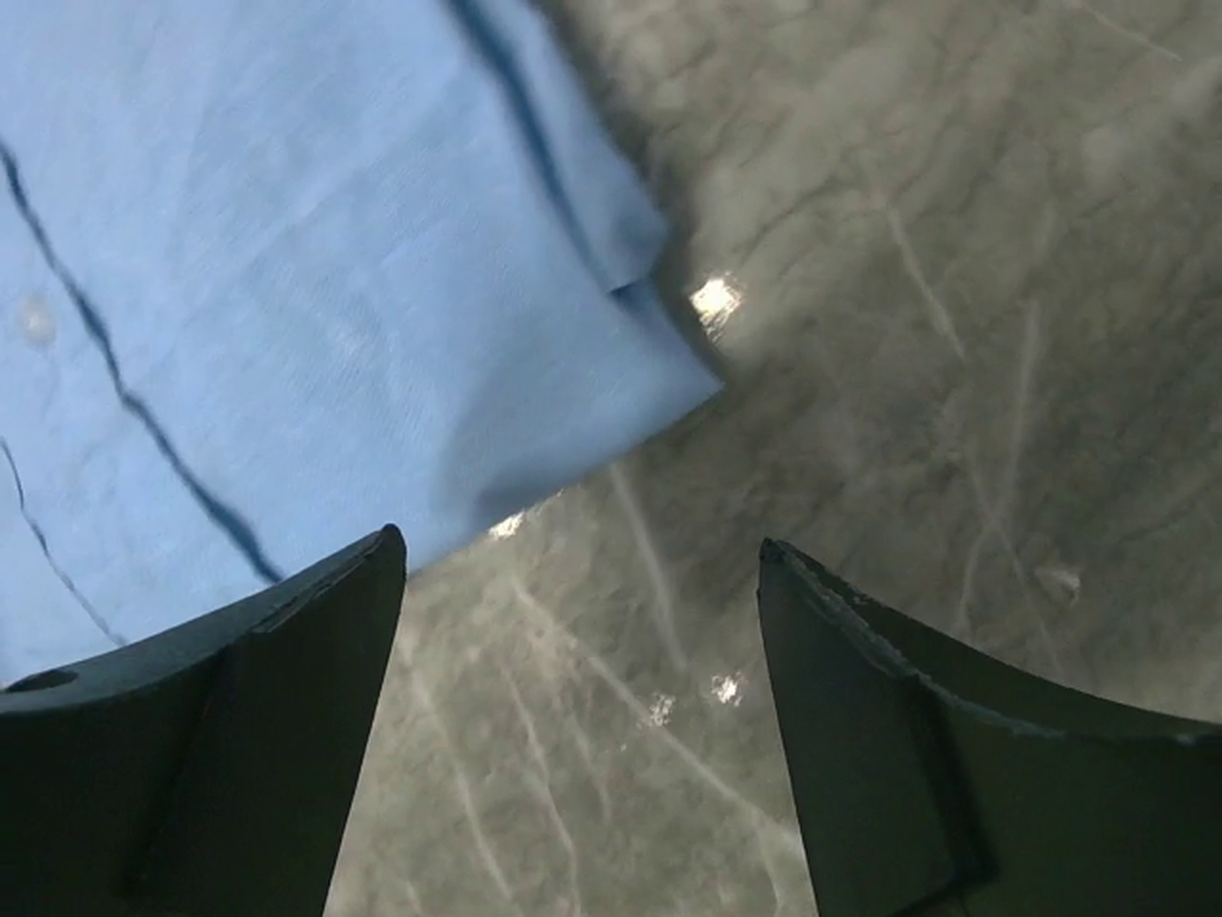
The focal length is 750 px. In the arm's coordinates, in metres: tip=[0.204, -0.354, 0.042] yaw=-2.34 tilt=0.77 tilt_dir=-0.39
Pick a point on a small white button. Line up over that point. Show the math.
Small white button: pixel (35, 316)
Spot straight below the gripper: (626, 517)
Offset right in the picture ≈ -0.141 m
Offset up in the picture ≈ 0.047 m
Picture right, in the arm's axes = (cos(yaw), sin(yaw)) = (cos(-2.34), sin(-2.34)) = (-0.696, -0.718)
Picture up, in the arm's axes = (-sin(yaw), cos(yaw)) = (0.718, -0.696)
Move = offset right · picture right + offset up · picture up = -0.141 · (-0.696, -0.718) + 0.047 · (0.718, -0.696) = (0.132, 0.069) m
Target = tip + move = (0.204, -0.354) + (0.132, 0.069) = (0.336, -0.285) m
Length of the move = √(0.132² + 0.069²) = 0.149 m
Lined up already (within 0.02 m)? 0.149 ≥ 0.02, so no
